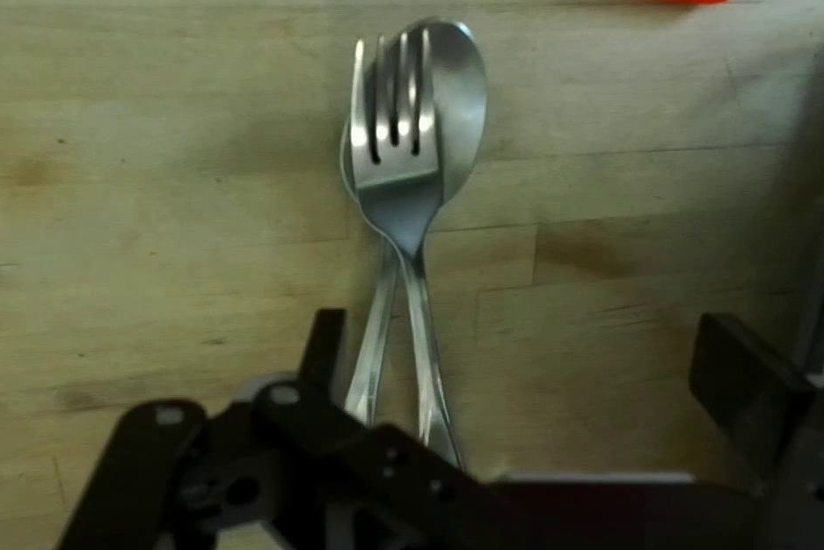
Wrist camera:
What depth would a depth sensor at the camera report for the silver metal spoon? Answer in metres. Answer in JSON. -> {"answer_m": 0.177}
